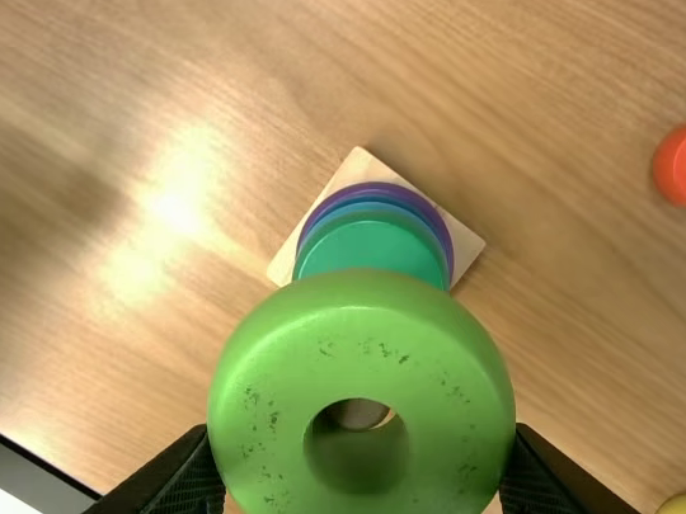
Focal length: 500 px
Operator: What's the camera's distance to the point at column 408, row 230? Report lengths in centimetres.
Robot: Approximately 17.6 centimetres
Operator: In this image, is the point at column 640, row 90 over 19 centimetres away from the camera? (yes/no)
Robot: Yes
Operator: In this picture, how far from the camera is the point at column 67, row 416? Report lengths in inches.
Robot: Approximately 12.0 inches
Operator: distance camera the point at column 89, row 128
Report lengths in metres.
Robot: Approximately 0.276 metres
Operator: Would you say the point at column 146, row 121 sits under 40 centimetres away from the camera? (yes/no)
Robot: Yes
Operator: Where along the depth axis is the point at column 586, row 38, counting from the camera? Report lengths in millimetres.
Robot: Approximately 251 millimetres
